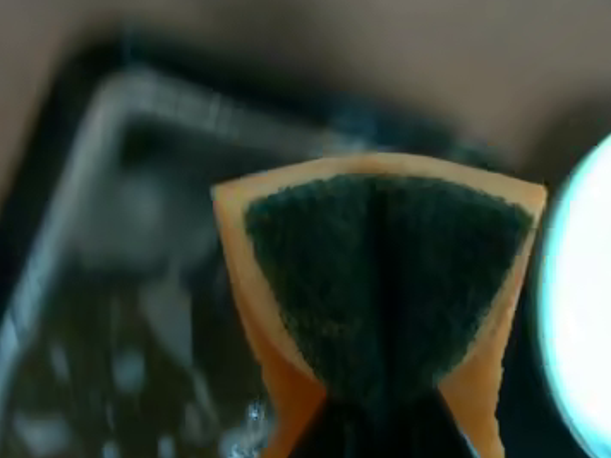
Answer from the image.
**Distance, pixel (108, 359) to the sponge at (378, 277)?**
Around 16.5 centimetres

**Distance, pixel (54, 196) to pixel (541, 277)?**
Around 20.1 centimetres

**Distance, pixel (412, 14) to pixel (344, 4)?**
Around 3.8 centimetres

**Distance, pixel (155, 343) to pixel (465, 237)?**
Around 16.7 centimetres

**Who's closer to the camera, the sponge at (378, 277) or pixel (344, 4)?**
The sponge at (378, 277)

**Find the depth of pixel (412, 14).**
Around 28.8 centimetres

